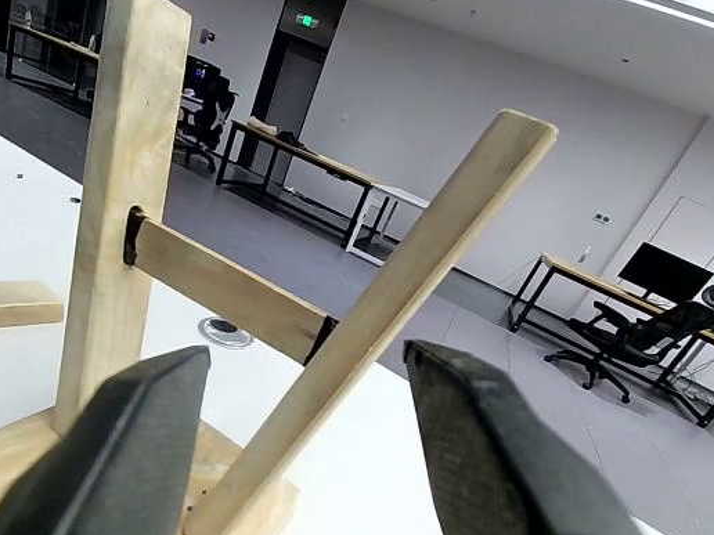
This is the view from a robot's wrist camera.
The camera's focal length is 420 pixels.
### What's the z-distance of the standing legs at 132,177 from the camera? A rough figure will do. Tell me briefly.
The depth is 7 inches.

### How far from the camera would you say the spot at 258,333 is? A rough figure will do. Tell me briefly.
Close to 7 inches.

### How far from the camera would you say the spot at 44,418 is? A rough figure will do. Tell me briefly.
9 inches.

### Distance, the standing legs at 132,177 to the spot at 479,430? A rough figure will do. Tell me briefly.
Just about 7 inches.

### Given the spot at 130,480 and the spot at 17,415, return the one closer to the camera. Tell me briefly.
Pretty sure it's the spot at 130,480.

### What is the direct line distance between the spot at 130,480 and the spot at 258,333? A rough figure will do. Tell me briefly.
5 inches

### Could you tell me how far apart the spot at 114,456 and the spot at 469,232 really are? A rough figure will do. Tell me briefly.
About 5 inches.

